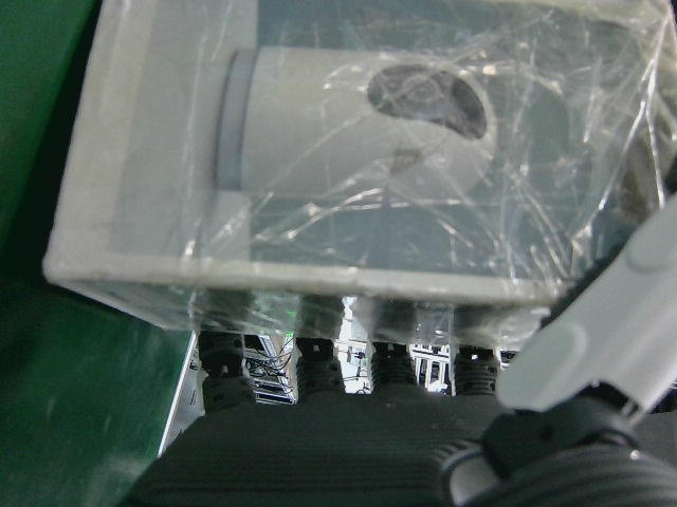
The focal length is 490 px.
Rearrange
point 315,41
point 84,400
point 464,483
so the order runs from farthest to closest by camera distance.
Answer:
point 84,400
point 315,41
point 464,483

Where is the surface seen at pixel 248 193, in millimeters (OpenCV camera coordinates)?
(-17, -11, 88)

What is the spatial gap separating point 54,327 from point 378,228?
0.089 meters

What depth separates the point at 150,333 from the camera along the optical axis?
179 millimetres

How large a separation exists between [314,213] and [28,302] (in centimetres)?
7.4

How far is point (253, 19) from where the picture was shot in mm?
99

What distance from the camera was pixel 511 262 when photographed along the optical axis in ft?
0.288

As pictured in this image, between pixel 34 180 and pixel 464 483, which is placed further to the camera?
pixel 34 180

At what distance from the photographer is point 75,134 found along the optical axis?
3.52 inches

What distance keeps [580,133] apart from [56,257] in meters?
0.098

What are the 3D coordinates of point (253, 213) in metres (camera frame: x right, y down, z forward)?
(-0.015, -0.008, 0.088)

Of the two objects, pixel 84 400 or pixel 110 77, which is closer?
pixel 110 77

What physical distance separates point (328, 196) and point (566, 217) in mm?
44

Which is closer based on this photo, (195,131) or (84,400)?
(195,131)

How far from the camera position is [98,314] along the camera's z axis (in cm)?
13.8

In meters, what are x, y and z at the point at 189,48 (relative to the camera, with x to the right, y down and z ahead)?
(-0.029, -0.041, 0.096)

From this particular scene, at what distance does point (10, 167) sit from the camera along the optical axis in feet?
0.320

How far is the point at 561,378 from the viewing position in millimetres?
78

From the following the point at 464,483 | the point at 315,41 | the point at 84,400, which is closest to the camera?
the point at 464,483

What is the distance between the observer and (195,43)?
0.314 ft

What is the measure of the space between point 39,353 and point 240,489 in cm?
7.4

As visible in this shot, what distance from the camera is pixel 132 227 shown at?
85 millimetres
